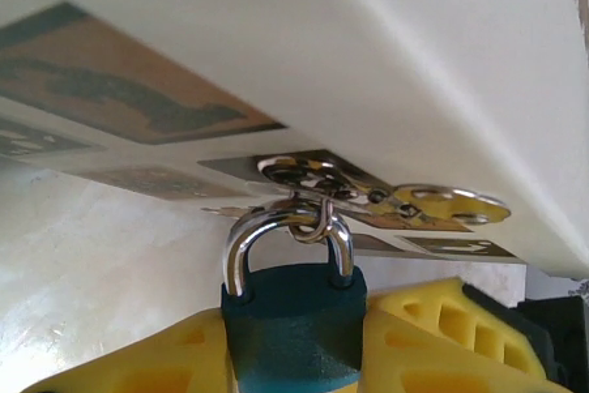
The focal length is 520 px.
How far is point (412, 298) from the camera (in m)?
0.144
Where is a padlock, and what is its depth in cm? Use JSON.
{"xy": [293, 317], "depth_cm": 8.1}
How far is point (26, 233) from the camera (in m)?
0.120
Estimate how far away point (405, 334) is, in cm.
8.1
